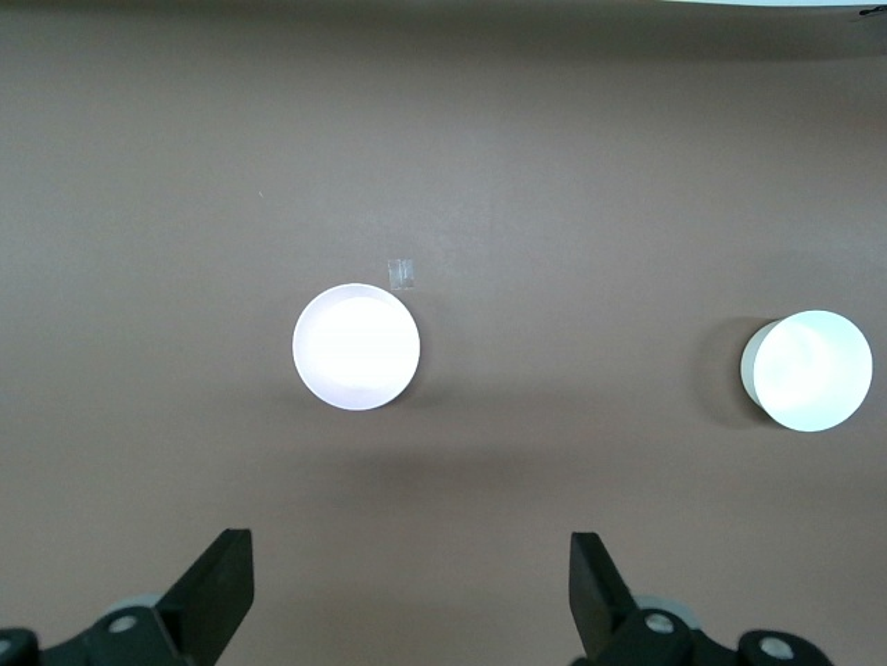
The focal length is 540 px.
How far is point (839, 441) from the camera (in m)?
0.565
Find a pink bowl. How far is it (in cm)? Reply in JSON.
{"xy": [356, 348], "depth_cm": 54.8}
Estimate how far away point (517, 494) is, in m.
0.562
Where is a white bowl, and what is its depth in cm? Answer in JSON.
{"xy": [814, 369], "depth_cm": 55.2}
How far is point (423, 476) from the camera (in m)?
0.559
